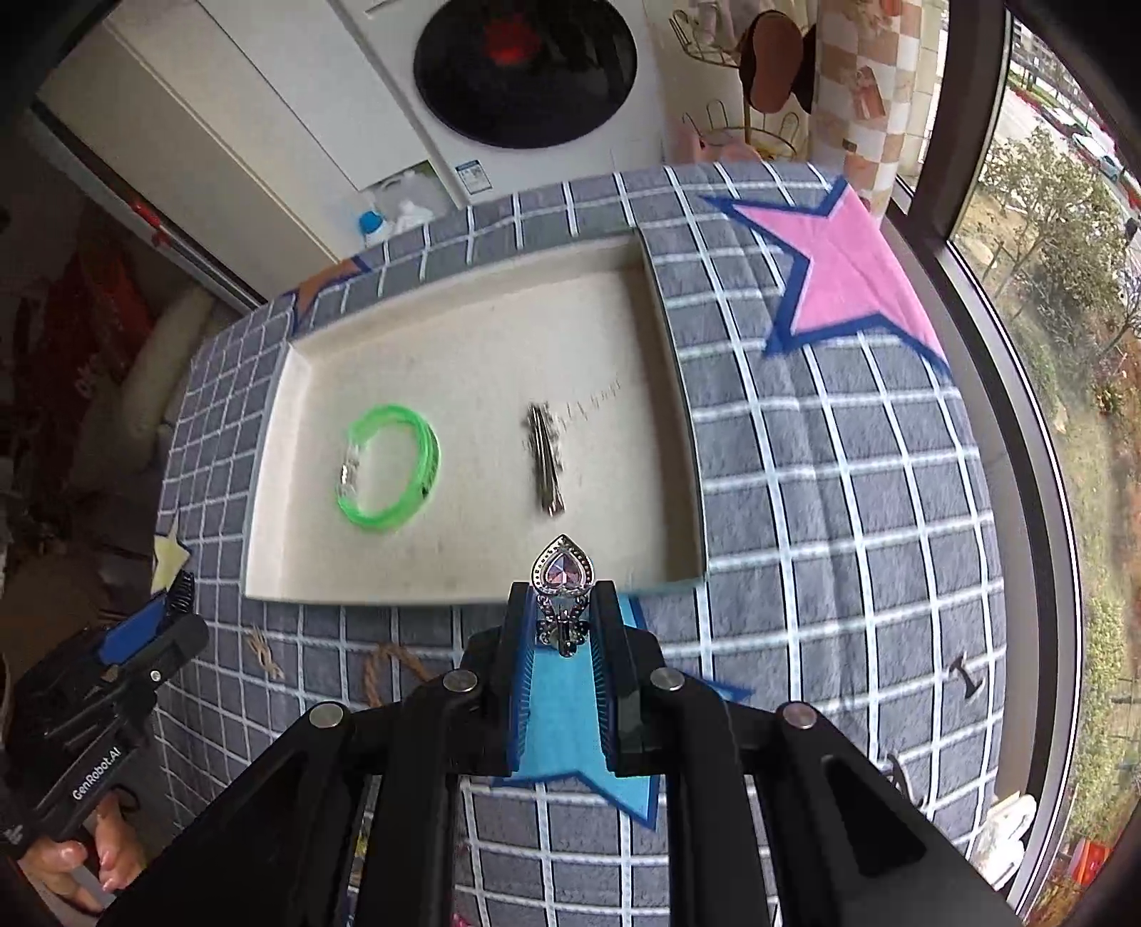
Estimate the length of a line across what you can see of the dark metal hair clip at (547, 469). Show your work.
True size ≈ 6.5 cm
Edge pixels: (536, 403), (555, 515)
Apparent size = sqrt((555 - 536)^2 + (515 - 403)^2) = 114 px
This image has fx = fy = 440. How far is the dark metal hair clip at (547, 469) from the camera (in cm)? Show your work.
Depth = focal length * true size / apparent size = 440 * 6.5 / 114 = 25.1 cm
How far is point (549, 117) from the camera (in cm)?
77.4
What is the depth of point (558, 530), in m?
0.23
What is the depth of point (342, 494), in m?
0.26
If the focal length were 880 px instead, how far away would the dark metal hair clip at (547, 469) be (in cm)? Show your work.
Depth = focal length * true size / apparent size = 880 * 6.5 / 114 = 50.2 cm
